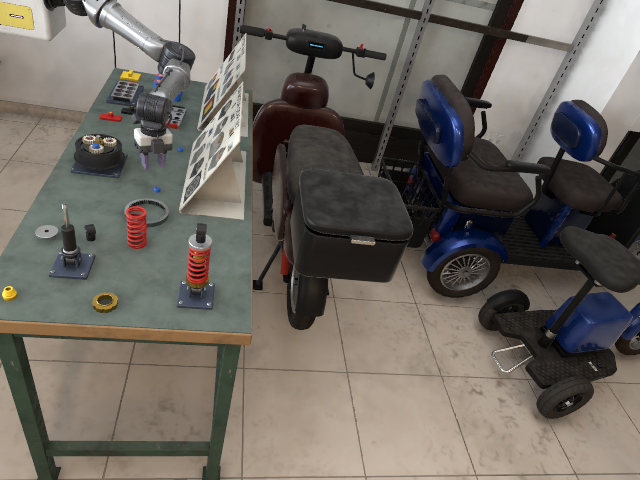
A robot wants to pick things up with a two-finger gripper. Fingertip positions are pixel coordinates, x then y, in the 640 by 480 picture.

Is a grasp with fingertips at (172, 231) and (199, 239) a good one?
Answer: No

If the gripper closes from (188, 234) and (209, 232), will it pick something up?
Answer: Yes

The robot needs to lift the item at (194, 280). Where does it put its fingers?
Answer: [[186, 233], [214, 240]]

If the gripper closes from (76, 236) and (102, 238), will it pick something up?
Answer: Yes

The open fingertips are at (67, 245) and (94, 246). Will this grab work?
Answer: No

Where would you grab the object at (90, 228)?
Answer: [[76, 233], [103, 238]]

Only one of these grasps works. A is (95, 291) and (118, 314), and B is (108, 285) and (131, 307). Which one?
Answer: A

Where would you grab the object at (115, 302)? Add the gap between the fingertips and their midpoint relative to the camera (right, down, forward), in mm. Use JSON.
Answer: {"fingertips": [[86, 305], [123, 300]], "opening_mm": 79, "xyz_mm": [-496, 146, 1106]}

